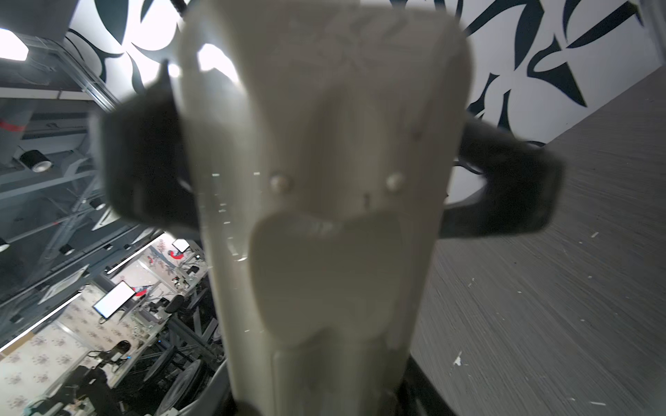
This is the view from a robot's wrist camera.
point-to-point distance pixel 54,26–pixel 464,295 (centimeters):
103
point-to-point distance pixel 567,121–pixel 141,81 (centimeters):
105
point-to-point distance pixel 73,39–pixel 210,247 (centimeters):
89
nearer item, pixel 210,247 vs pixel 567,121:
pixel 210,247
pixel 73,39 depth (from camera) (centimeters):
58
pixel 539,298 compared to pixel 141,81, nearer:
pixel 539,298
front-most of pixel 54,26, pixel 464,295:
pixel 464,295
